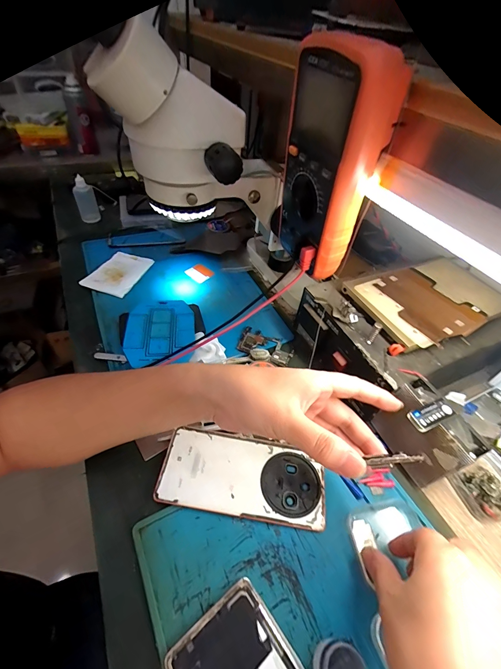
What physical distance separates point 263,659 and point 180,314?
0.347 m

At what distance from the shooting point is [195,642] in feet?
0.708

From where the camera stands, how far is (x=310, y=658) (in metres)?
0.222

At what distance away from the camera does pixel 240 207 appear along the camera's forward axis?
68.4 cm

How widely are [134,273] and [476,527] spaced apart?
54.6cm

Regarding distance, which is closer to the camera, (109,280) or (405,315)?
(405,315)

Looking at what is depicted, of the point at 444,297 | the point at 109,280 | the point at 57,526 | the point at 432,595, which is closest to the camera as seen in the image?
the point at 432,595

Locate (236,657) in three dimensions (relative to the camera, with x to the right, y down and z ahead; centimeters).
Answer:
(-1.0, 22.8, 21.3)

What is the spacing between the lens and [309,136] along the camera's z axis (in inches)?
9.92

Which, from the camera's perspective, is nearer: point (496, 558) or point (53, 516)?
point (496, 558)

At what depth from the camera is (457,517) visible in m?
0.304

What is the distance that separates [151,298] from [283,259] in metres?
0.221

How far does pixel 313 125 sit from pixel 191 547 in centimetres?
36.9

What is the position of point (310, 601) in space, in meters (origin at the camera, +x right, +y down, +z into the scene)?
(0.049, 0.216, 0.245)

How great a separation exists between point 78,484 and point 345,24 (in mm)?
1242

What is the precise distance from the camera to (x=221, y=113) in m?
0.282

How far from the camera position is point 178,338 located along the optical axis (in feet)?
1.300

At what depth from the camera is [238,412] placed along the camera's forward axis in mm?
226

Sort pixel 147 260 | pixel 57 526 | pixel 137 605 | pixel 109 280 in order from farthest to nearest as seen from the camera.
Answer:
pixel 57 526 > pixel 147 260 > pixel 109 280 > pixel 137 605

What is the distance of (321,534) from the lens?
275mm

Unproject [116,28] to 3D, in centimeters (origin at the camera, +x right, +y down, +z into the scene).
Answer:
(-10.1, -23.0, 22.5)

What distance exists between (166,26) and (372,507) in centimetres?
80.2

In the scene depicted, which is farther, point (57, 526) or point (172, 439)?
point (57, 526)
